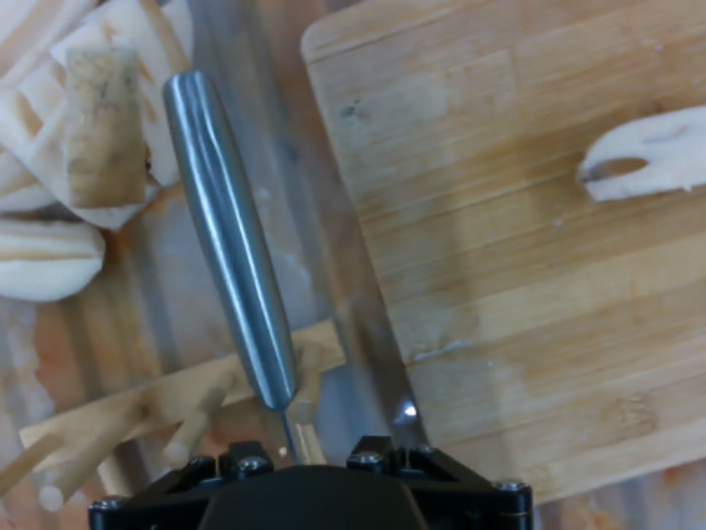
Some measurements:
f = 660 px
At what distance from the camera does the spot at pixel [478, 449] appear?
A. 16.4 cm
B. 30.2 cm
B. 30.2 cm
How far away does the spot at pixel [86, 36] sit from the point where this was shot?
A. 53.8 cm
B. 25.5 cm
B. 25.5 cm
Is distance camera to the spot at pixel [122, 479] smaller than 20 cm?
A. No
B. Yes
A. No
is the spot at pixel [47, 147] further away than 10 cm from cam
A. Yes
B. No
A. Yes
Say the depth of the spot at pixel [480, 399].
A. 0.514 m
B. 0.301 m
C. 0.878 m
B. 0.301 m
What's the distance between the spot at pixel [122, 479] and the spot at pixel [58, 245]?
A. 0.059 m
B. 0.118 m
B. 0.118 m
